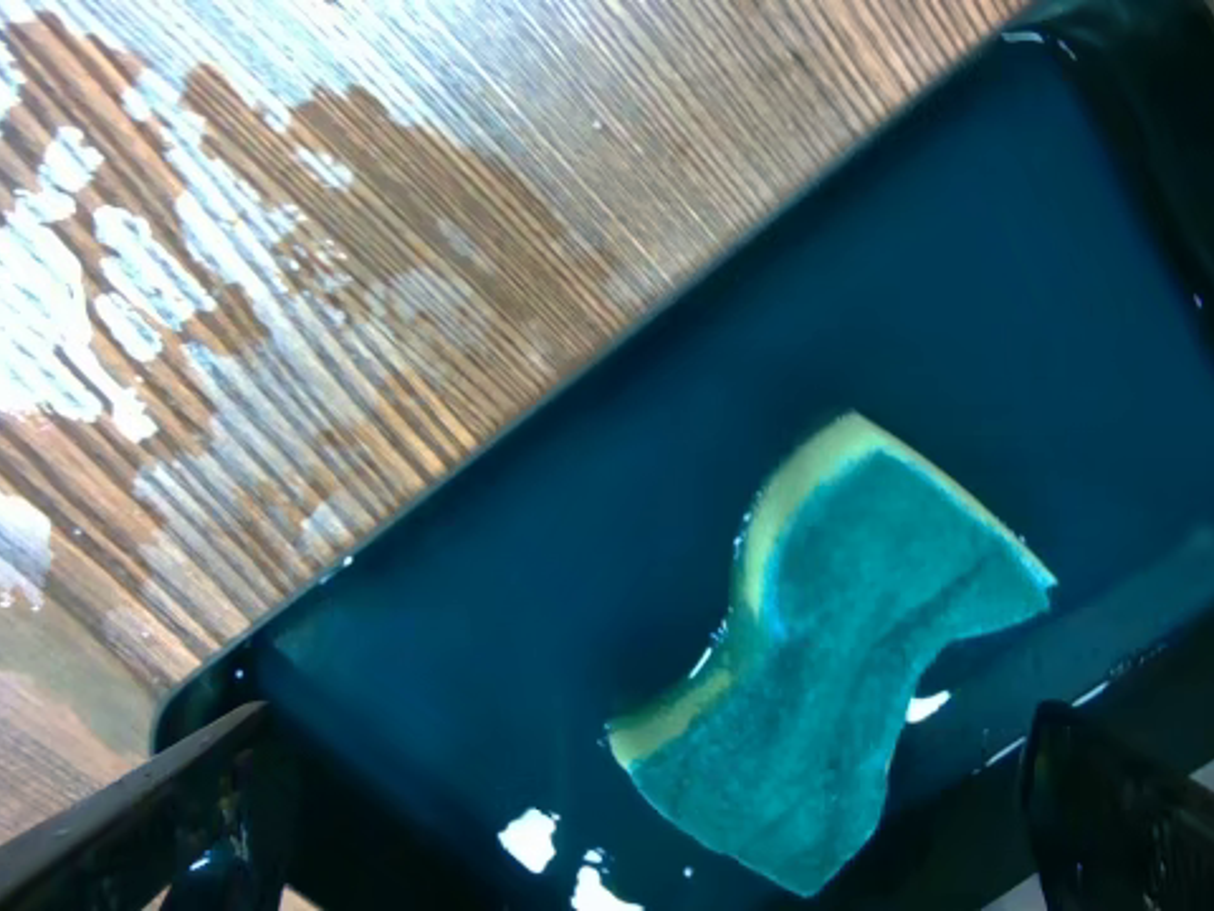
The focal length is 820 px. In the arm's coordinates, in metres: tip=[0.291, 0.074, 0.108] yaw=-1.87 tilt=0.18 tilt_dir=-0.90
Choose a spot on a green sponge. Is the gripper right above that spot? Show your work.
Green sponge: at (886, 570)
Where the gripper would land: (608, 448)
Gap right in the picture ≈ 0.063 m
Gap up in the picture ≈ -0.022 m
Picture right, in the arm's axes = (cos(yaw), sin(yaw)) = (cos(-1.87), sin(-1.87)) = (-0.295, -0.956)
Picture up, in the arm's axes = (-sin(yaw), cos(yaw)) = (0.956, -0.295)
Move = gap right * picture right + gap up * picture up = 0.063 * (-0.295, -0.956) + (-0.022) * (0.956, -0.295) = (-0.040, -0.054) m
New position = tip + move = (0.291, 0.074) + (-0.040, -0.054) = (0.251, 0.020) m
Length of the move = sqrt((-0.040)^2 + (-0.054)^2) = 0.067 m
Lined up (within 0.02 m)? 0.067 >= 0.02, so no
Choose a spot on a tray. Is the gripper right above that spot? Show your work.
Tray: at (1038, 287)
Where the gripper would land: (608, 448)
Gap right in the picture ≈ 0.107 m
Gap up in the picture ≈ 0.040 m
Picture right, in the arm's axes = (cos(yaw), sin(yaw)) = (cos(-1.87), sin(-1.87)) = (-0.295, -0.956)
Picture up, in the arm's axes = (-sin(yaw), cos(yaw)) = (0.956, -0.295)
Move = gap right * picture right + gap up * picture up = 0.107 * (-0.295, -0.956) + 0.040 * (0.956, -0.295) = (0.007, -0.114) m
New position = tip + move = (0.291, 0.074) + (0.007, -0.114) = (0.298, -0.040) m
Length of the move = sqrt(0.007^2 + (-0.114)^2) = 0.114 m
Lined up (within 0.02 m)? 0.114 >= 0.02, so no
